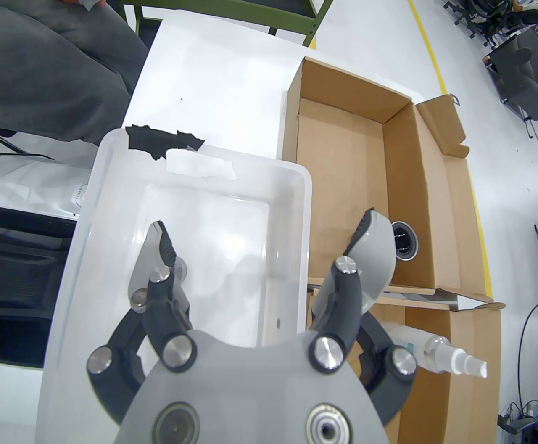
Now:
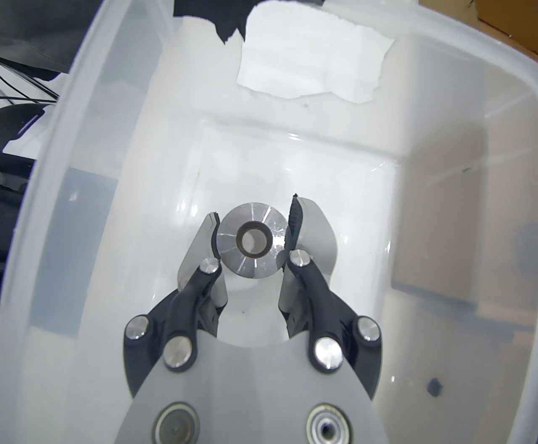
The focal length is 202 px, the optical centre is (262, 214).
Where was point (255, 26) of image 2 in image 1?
[170, 155]
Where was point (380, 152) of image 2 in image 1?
[258, 198]
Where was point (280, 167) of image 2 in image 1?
[198, 211]
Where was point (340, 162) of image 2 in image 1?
[235, 206]
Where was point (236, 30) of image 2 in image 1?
[161, 156]
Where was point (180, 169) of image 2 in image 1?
[133, 217]
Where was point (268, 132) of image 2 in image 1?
[190, 191]
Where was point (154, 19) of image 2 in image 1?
[119, 153]
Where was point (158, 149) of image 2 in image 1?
[118, 206]
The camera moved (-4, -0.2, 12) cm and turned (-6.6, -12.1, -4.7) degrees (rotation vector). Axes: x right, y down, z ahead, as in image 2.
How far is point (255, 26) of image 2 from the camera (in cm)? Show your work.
Match in image 1: (170, 155)
Lens distortion: too large to triangulate
Depth by eye ≈ 8.8 cm
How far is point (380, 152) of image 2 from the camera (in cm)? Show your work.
Match in image 1: (258, 198)
Lens distortion: small
Without the rotation = (258, 198) rotated by (6.6, 12.1, 4.7) degrees = (304, 175)
Disparity in x = 304 − 380 = -76 px
Pixels from centre = 304 − 262 = 42 px
Depth = (focal length × move right − pixels from centre × move ahead) / disparity = (202 × (-4) − 42 × 12) / (-76) = (-808 − 504) / (-76) = -1312 / (-76) = 17.3 cm
